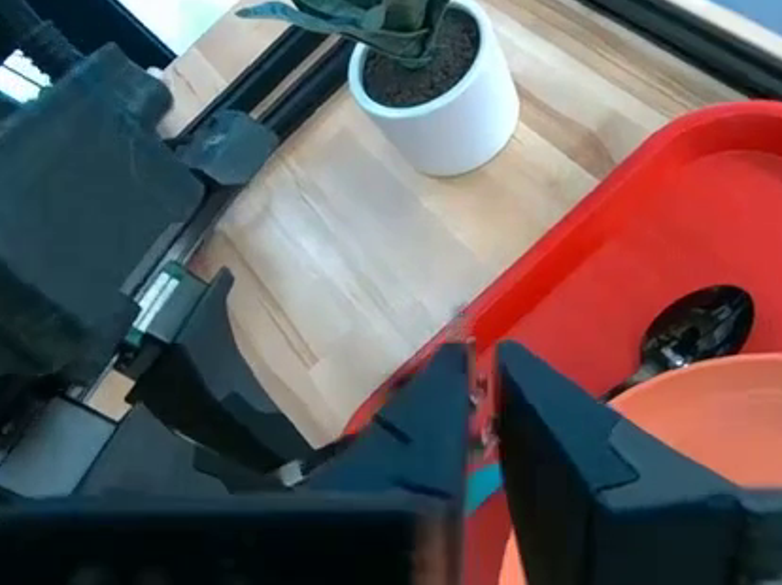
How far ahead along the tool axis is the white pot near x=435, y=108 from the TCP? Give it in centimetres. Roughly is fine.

28 centimetres

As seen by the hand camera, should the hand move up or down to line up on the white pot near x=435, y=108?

up

